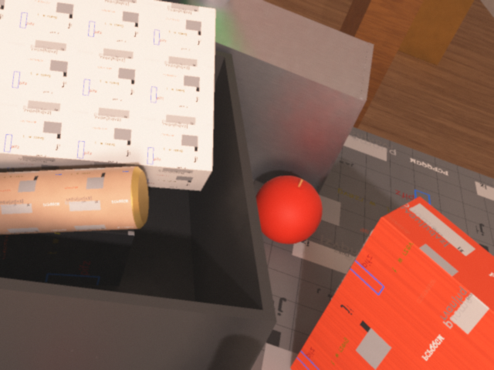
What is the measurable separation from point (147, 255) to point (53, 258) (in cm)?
11.7

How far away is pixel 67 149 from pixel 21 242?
98 mm

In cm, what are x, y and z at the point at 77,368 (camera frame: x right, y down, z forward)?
(-12.6, 13.7, 50.7)

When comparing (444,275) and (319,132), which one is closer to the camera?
(444,275)

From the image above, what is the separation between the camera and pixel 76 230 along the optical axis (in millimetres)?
574

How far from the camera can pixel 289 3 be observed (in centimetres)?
360.4

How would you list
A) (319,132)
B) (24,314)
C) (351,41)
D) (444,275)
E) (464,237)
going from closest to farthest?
(24,314)
(444,275)
(464,237)
(319,132)
(351,41)

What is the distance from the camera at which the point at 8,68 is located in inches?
24.19

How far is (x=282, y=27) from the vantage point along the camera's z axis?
884 mm

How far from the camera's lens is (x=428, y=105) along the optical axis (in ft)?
10.508

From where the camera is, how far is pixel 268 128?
0.850 m

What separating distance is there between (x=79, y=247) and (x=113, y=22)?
218 mm

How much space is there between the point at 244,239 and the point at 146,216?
8.8cm

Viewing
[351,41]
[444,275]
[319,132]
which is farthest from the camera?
[351,41]

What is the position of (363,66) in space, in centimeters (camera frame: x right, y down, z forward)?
(14.9, -15.2, 87.1)

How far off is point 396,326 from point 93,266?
0.292m

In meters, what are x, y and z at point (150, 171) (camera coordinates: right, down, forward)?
(-0.089, -0.013, 0.632)

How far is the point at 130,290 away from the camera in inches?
27.18

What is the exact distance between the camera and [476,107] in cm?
335.9

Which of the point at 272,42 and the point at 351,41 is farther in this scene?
the point at 351,41

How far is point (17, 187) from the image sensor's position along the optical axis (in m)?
0.561

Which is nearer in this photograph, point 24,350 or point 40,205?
point 24,350

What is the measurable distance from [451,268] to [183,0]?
49.9 cm
